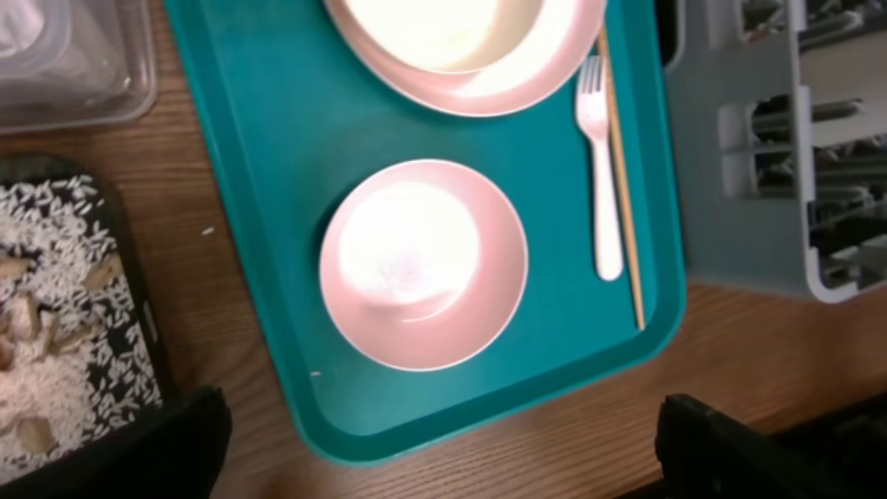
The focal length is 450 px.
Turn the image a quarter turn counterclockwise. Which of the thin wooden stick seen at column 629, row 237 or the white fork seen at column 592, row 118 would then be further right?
The thin wooden stick
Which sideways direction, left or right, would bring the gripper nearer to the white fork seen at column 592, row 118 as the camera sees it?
Right
